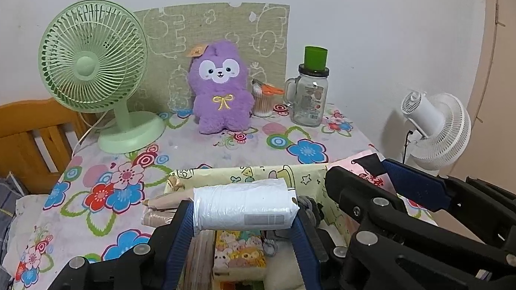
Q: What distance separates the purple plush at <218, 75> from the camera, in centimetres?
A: 47.4 cm
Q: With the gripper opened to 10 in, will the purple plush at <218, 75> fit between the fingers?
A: yes
